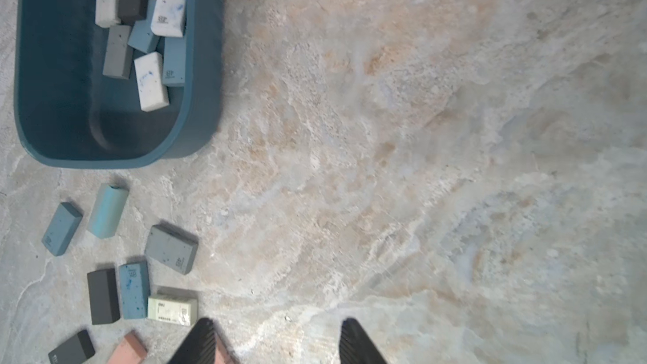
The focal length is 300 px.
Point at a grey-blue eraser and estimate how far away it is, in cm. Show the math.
Location: (65, 221)
Edge pixels: (50, 252), (73, 206)
Size in pixels = √((73 - 50)² + (252 - 206)²) = 51 px
Physical size ≈ 4.8 cm
Depth = focal length × physical size / size in pixels = 300 × 4.8 / 51 = 28.2 cm
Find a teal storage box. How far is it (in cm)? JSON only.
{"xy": [83, 124], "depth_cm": 28.1}
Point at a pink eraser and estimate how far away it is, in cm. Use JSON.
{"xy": [127, 356], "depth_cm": 26.4}
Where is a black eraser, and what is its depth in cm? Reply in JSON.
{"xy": [74, 350], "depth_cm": 28.1}
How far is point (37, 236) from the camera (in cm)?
31.5
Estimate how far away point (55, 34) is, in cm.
26.3
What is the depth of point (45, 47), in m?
0.255
